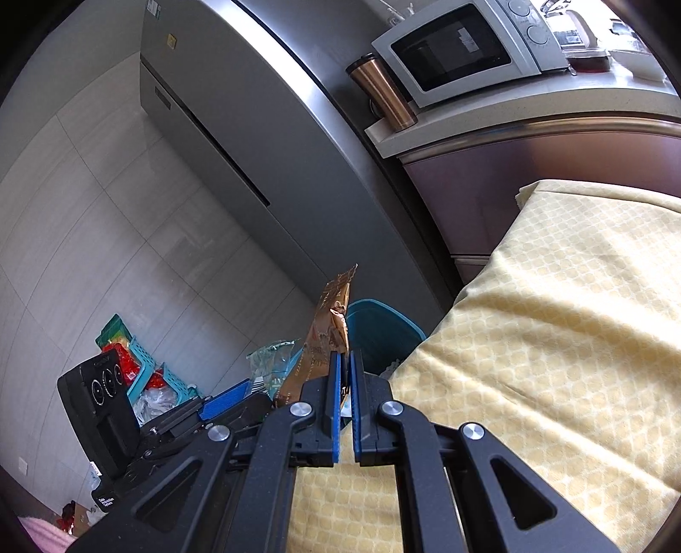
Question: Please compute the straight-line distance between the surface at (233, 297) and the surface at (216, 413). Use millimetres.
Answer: about 1225 mm

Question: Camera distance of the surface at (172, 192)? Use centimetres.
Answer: about 104.5 cm

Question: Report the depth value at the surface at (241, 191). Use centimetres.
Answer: about 93.6 cm

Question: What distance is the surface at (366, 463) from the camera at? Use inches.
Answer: about 2.5 in

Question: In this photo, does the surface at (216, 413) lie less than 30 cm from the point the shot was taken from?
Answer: yes

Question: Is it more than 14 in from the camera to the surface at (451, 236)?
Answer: yes

